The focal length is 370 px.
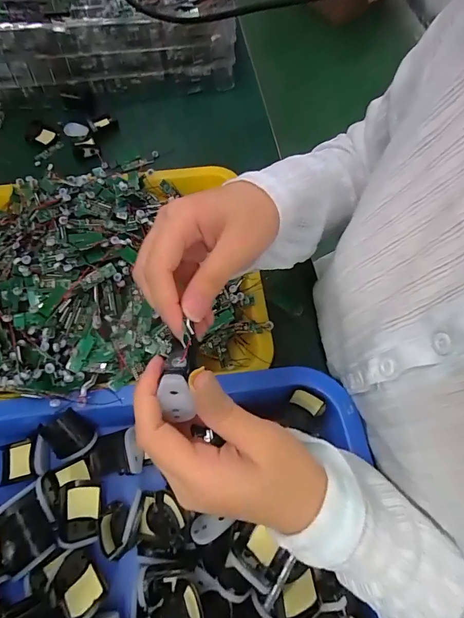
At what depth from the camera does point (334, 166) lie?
0.293m

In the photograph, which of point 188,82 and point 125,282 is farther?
point 188,82

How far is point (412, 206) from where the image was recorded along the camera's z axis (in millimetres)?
223

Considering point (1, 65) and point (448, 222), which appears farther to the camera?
point (1, 65)

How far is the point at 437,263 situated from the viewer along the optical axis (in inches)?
8.31

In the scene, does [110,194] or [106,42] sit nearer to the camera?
[110,194]

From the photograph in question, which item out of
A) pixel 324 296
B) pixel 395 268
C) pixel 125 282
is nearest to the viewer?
pixel 395 268

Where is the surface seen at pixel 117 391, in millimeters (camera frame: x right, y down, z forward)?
(-100, 70, 321)

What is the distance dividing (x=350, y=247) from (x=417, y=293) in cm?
5.9

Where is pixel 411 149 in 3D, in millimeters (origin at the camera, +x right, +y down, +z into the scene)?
(109, -99, 225)

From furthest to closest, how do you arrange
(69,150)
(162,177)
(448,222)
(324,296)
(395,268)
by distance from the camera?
(69,150)
(162,177)
(324,296)
(395,268)
(448,222)

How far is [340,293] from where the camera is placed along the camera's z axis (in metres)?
0.274

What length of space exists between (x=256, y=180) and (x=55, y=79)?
42.7 centimetres

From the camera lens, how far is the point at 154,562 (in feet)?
0.954

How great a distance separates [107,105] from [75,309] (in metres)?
0.338

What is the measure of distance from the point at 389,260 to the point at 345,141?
0.513 ft

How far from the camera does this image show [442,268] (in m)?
0.209

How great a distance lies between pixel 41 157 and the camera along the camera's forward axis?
0.465 meters

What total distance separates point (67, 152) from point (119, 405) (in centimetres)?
35.6

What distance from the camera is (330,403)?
0.327m

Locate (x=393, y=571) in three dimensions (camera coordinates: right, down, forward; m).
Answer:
(0.086, 0.139, 0.222)

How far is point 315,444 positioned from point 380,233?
14.5cm

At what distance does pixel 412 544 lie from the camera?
0.231 meters
